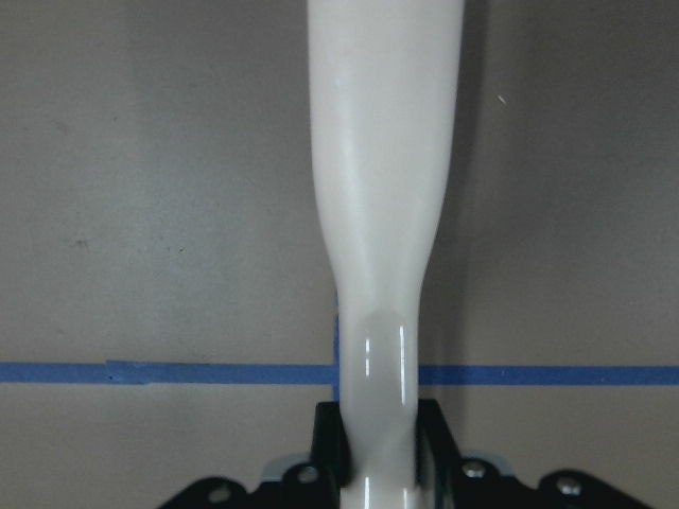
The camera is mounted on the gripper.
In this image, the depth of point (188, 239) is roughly 20 cm.
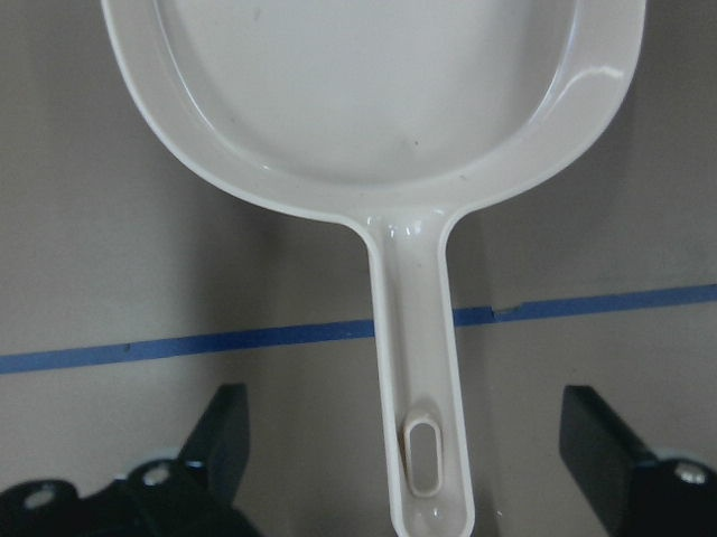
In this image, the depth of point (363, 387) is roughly 28 cm.
